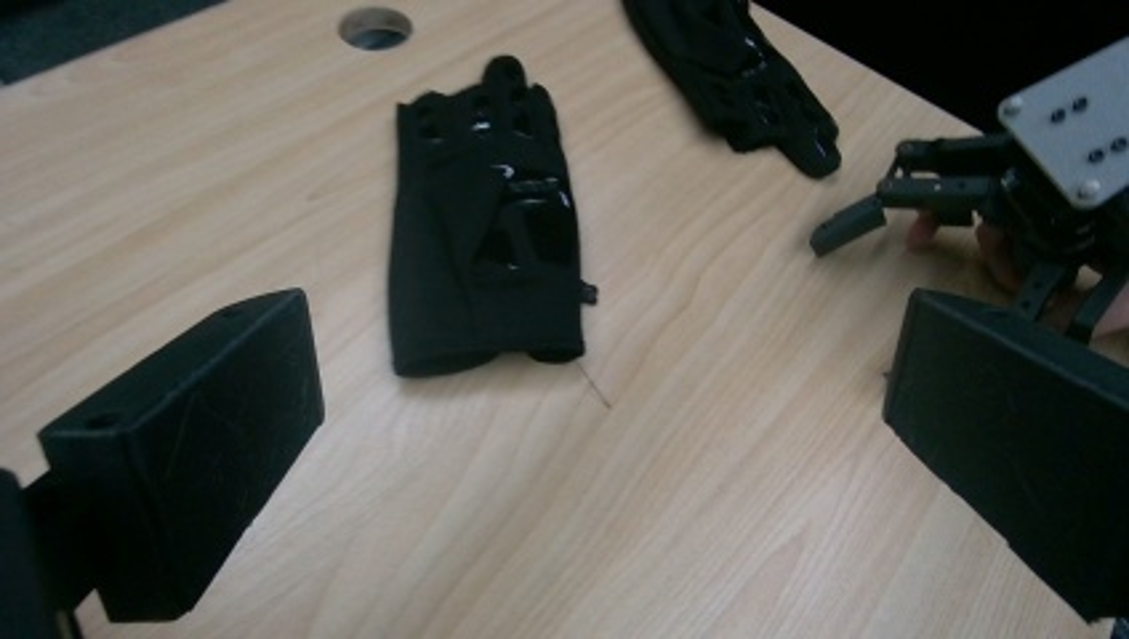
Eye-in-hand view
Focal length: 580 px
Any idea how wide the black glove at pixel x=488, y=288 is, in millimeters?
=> roughly 95 mm
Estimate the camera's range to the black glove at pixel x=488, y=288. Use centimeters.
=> It's 28.1 cm away.
